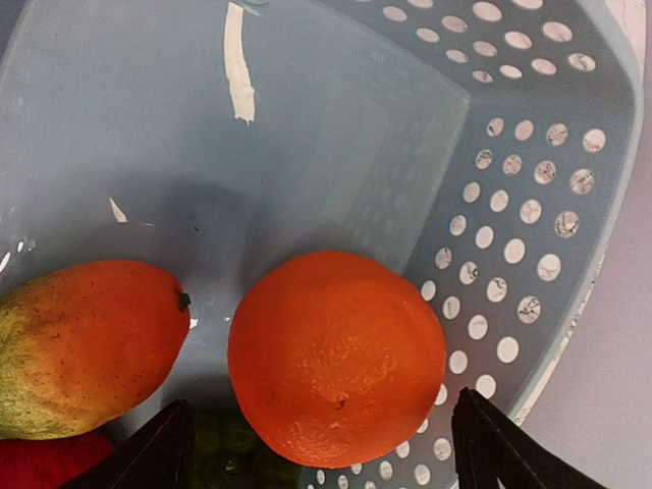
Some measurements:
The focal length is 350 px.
**Question:** How far is the green pepper from where the fingertips are?
a: 0.06 m
b: 0.13 m
c: 0.26 m
**Answer:** a: 0.06 m

